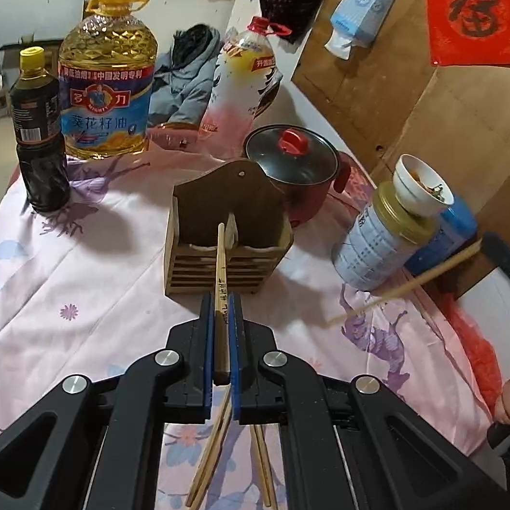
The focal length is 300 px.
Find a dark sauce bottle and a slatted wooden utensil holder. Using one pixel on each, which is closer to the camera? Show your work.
Dark sauce bottle: pixel (35, 90), depth ≈ 29.7 cm
Slatted wooden utensil holder: pixel (237, 188), depth ≈ 34.9 cm
Compare the depths: 29.7 < 34.9
Answer: dark sauce bottle
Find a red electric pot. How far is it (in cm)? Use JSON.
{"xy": [296, 157], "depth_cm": 46.4}
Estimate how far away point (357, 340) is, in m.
0.434
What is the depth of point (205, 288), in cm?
40.9
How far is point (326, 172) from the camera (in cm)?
46.1
